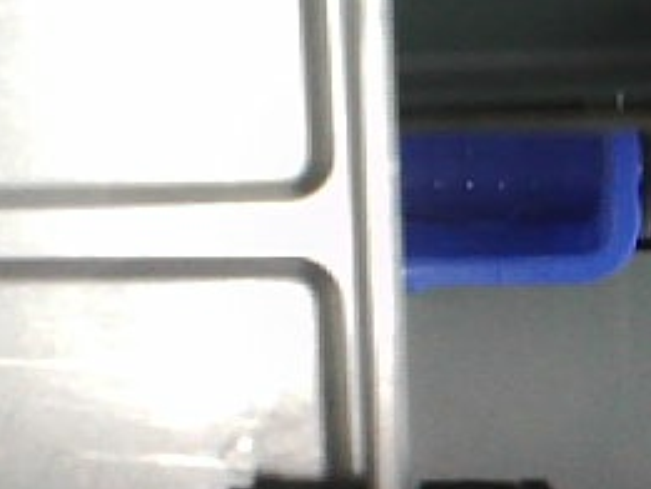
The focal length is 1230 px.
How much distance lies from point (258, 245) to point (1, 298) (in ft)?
0.117

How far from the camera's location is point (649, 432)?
3.158 ft

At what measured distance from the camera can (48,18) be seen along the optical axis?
0.147 metres

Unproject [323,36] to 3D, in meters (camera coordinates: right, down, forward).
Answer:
(0.000, -0.023, 0.136)

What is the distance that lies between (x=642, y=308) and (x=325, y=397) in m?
0.867

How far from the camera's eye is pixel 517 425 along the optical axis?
3.294 feet

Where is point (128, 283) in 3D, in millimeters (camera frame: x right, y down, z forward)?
(-23, 5, 149)

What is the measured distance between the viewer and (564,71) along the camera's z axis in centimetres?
26.2

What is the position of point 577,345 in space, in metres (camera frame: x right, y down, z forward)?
(0.199, 0.080, 0.977)

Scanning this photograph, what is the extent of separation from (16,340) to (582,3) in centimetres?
16.1

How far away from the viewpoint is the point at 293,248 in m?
0.141

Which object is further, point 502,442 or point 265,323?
point 502,442

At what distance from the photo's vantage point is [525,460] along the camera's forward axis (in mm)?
990

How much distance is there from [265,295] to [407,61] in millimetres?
140

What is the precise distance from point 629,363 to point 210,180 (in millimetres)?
861

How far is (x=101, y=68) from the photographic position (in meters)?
0.146

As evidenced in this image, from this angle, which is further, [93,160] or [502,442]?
[502,442]

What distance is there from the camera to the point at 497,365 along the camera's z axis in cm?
100.7

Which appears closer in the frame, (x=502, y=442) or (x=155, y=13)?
(x=155, y=13)

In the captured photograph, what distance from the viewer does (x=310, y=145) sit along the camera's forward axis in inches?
5.47
